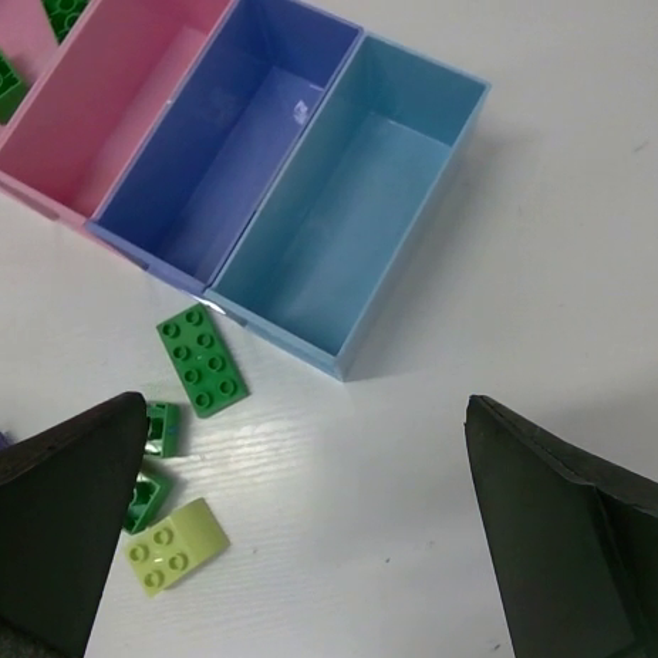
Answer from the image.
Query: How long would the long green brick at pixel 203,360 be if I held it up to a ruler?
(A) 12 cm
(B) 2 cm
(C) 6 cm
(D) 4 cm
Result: C
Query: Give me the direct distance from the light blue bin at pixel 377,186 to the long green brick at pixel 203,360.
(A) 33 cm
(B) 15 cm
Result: B
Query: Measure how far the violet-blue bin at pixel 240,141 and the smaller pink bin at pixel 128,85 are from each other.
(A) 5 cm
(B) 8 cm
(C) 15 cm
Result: B
